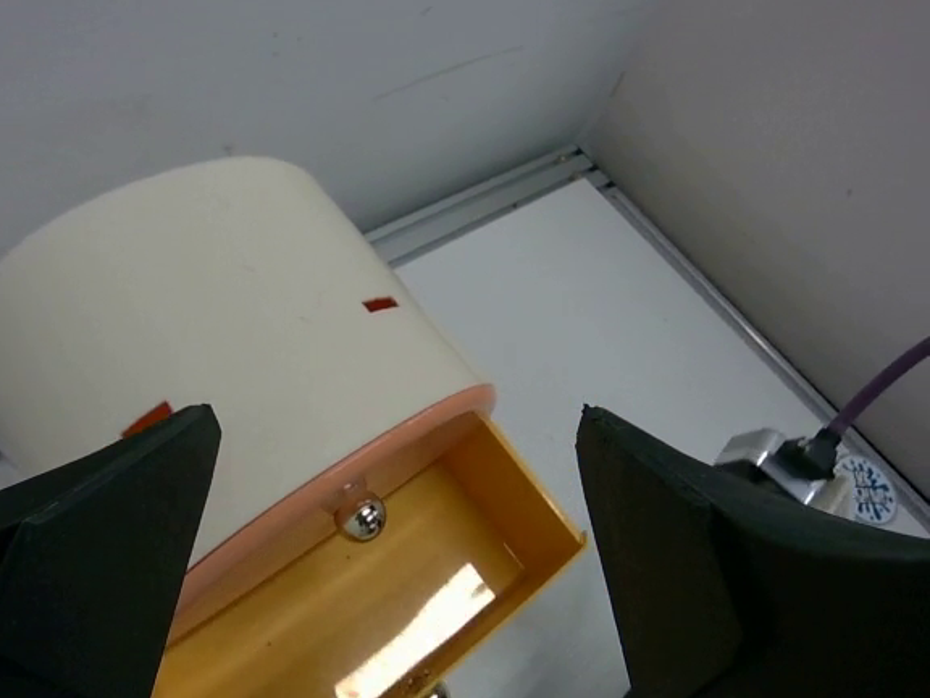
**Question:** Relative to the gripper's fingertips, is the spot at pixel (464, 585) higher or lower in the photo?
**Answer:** Lower

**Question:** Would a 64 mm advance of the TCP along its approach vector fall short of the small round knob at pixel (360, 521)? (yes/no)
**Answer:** No

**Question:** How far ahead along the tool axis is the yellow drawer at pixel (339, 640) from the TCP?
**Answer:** 3.7 cm

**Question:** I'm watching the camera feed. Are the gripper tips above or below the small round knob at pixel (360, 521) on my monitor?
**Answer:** Above

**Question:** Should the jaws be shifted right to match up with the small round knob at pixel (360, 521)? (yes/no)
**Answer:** No

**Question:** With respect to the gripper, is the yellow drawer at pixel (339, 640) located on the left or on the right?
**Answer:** Left

